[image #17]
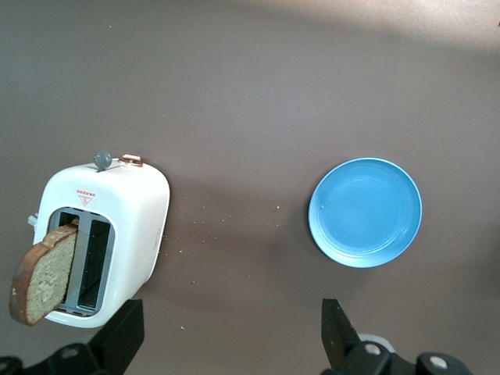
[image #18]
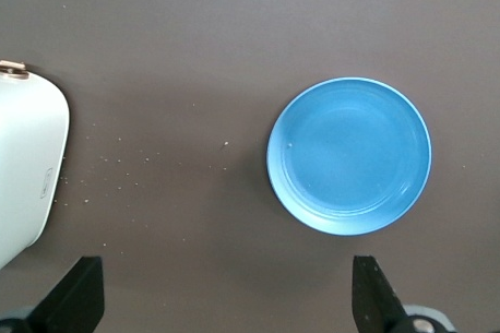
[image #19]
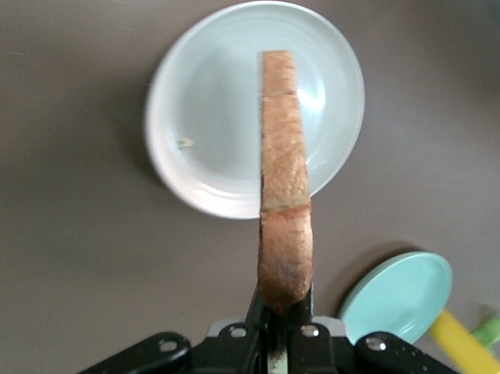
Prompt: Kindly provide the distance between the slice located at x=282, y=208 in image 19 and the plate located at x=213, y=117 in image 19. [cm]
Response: From the slice located at x=282, y=208 in image 19 to the plate located at x=213, y=117 in image 19 it is 25.5 cm.

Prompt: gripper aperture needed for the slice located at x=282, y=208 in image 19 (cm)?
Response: The slice located at x=282, y=208 in image 19 has a width of 1.4 cm.

